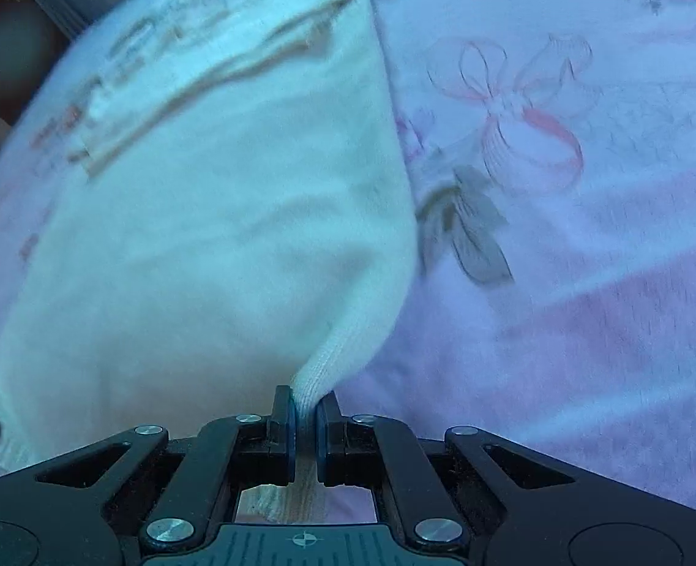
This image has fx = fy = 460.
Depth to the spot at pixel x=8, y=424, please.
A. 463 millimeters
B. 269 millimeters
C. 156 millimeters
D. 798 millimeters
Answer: B
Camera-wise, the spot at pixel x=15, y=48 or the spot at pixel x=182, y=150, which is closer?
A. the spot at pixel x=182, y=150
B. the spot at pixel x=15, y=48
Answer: A
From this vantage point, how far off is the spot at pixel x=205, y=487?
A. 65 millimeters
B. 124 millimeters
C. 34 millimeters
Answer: A
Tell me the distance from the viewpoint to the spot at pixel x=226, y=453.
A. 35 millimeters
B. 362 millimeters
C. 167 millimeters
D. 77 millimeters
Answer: D
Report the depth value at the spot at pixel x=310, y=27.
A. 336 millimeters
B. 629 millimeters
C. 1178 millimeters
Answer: A
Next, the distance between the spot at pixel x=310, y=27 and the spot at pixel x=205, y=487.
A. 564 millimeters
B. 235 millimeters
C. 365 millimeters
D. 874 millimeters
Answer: C
